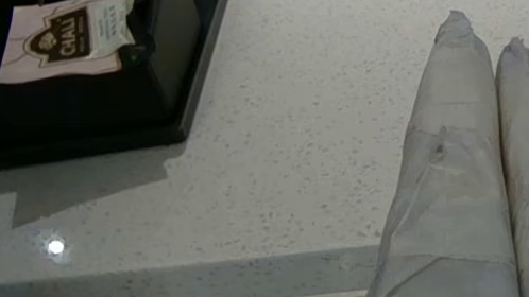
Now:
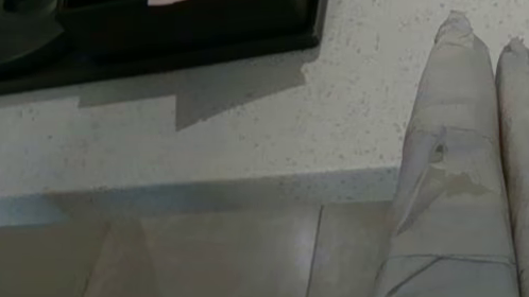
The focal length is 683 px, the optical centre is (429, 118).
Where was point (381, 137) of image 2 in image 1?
[245, 228]
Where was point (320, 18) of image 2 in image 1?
[188, 114]
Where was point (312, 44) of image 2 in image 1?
[178, 139]
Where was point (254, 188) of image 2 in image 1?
[96, 288]
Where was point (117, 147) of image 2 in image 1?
out of view
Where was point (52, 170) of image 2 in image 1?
out of view
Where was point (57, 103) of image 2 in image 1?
out of view
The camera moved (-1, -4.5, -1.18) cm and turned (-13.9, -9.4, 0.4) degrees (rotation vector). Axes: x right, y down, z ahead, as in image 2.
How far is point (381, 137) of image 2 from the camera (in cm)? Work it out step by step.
Match in image 1: (245, 228)
Lens distortion: small
With the camera's turn undone = (245, 228) rotated by (13.9, 9.4, -0.4) degrees = (363, 61)
Shift in y = 61 - 137 = -76 px
Pixels from centre = 61 - 118 = -57 px
Depth = (focal length * move down - pixels from centre * move ahead) / shift = (683 * (-4.5) - (-57) * (-1.18)) / (-76) = (-3073.5 - 67.26) / (-76) = -3140.76 / (-76) = 41.3 cm
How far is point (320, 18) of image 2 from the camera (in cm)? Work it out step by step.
Match in image 1: (188, 114)
Lens distortion: small
With the camera's turn undone = (188, 114) rotated by (13.9, 9.4, -0.4) degrees = (303, -50)
Shift in y = -50 - 18 = -68 px
Pixels from centre = -50 - 118 = -168 px
Depth = (focal length * move down - pixels from centre * move ahead) / shift = (683 * (-4.5) - (-168) * (-1.18)) / (-68) = (-3073.5 - 198.24) / (-68) = -3271.74 / (-68) = 48.1 cm
